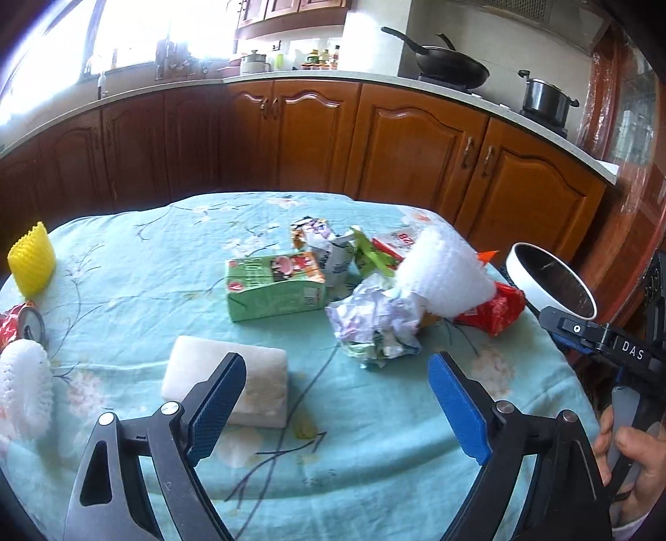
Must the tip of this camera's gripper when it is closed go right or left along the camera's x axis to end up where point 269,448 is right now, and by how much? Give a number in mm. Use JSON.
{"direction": "left", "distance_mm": 42}

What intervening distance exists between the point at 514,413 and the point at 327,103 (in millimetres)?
1079

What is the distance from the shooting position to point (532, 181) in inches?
23.18

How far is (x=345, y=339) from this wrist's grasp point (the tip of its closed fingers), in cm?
5.8

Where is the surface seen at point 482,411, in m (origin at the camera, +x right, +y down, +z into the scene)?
(0.048, 0.042, 0.067)

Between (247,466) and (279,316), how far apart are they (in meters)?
0.133

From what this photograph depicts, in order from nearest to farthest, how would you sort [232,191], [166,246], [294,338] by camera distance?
1. [294,338]
2. [166,246]
3. [232,191]

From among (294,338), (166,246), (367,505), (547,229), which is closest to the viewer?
(367,505)

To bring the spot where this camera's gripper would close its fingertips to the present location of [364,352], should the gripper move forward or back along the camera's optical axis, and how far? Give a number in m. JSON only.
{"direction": "forward", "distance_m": 0.050}

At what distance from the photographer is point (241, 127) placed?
111.0cm

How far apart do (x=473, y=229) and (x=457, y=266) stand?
76.5 centimetres

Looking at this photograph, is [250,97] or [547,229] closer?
[547,229]

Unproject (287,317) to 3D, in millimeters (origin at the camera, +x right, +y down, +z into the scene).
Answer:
(-45, 29, 227)

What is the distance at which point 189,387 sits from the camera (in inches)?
4.97

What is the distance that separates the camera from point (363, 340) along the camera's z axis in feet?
0.595

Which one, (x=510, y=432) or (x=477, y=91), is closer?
(x=510, y=432)

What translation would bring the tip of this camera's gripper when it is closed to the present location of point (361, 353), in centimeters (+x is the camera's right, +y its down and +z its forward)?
(1.8, 1.4, 5.1)

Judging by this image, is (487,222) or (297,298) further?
(487,222)

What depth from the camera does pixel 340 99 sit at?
79.3 cm

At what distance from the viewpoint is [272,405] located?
132 millimetres

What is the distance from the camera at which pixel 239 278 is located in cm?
20.6

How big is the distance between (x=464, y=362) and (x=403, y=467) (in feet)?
0.380

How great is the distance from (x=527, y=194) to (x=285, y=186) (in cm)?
104.3

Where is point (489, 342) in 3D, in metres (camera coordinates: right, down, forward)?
(0.159, 0.060, 0.231)

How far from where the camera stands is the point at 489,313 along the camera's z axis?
224 mm

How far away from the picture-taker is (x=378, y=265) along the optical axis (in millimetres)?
221

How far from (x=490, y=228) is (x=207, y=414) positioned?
0.929 m
